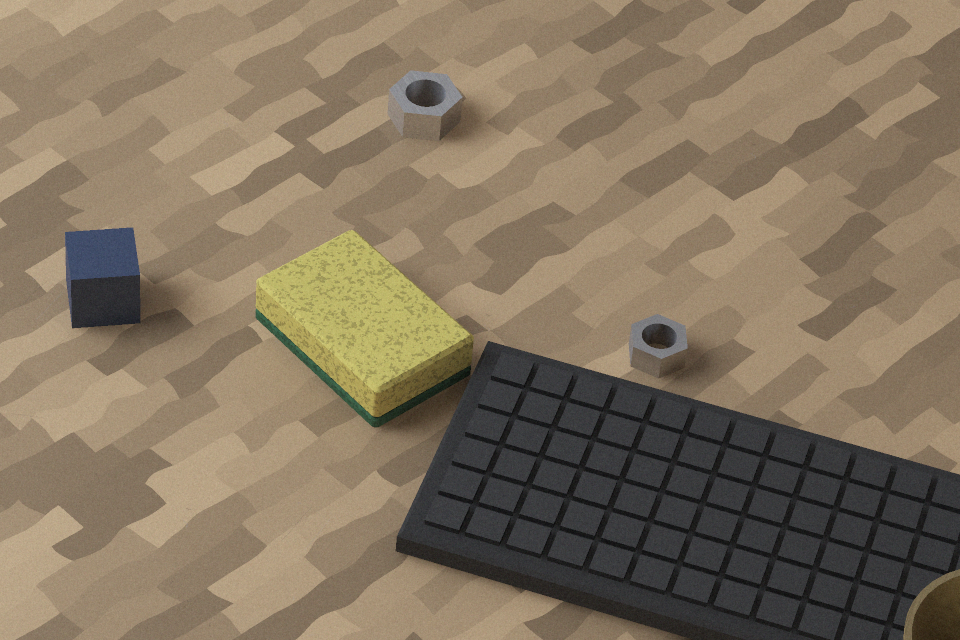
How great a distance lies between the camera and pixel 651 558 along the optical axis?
1.482m

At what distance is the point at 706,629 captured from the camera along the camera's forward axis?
4.800 feet

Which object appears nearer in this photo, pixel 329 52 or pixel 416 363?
pixel 416 363

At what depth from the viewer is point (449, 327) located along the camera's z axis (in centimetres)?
156.0

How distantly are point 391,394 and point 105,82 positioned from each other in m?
0.270

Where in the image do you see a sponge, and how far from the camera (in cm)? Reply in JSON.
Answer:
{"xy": [364, 328], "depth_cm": 155.6}

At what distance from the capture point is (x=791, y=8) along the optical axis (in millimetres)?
1781

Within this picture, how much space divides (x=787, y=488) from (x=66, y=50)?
45.6cm

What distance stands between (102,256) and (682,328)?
27.4cm

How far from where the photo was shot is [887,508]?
4.961ft

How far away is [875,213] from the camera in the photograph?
167.3 centimetres

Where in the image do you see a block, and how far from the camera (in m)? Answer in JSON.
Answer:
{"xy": [102, 277], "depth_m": 1.559}

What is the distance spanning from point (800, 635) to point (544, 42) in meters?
0.415

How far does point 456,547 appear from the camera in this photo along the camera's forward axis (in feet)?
4.863

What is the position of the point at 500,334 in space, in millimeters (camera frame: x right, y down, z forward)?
(10, 7, 1596)

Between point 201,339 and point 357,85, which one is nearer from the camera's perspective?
point 201,339

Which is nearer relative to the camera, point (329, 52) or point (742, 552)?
point (742, 552)

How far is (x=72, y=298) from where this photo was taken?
1.566m

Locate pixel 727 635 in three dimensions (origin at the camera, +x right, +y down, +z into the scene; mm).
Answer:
(107, 137, 1461)
